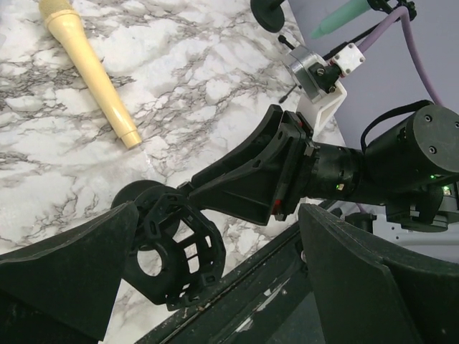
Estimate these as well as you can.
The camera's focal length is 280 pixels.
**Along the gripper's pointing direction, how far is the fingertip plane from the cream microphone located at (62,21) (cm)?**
33.0 cm.

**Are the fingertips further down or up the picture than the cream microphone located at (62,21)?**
Down.

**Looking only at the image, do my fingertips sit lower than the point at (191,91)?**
Yes.

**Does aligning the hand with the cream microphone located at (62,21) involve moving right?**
No.

